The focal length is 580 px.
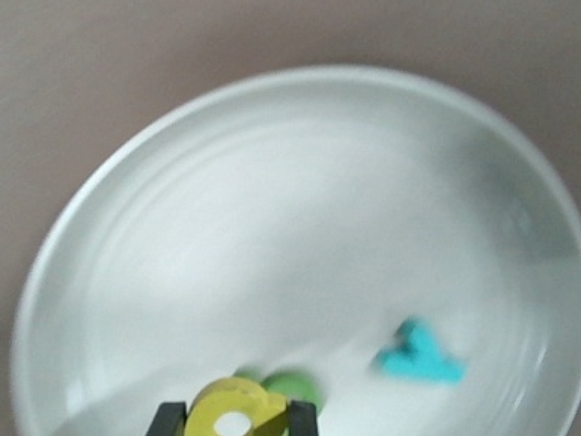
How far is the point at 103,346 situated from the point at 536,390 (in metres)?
0.16

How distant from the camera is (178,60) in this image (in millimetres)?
190

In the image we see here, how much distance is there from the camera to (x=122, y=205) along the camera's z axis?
18.4 cm

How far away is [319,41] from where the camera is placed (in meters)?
0.20

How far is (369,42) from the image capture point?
0.652ft

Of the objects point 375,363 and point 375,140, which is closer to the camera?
point 375,140

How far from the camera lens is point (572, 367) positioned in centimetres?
21.6

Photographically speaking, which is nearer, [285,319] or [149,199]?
[149,199]

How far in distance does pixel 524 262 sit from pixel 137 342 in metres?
0.14

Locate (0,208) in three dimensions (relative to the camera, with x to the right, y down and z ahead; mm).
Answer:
(-96, -3, 191)

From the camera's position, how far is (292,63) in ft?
0.64

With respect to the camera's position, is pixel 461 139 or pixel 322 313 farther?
pixel 322 313

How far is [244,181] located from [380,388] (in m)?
0.10

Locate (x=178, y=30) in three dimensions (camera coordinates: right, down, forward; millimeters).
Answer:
(-36, -60, 187)

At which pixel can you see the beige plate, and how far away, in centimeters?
[94, 301], 19.3 centimeters

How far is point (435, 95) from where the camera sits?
0.18 meters

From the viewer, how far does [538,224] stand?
0.20 meters
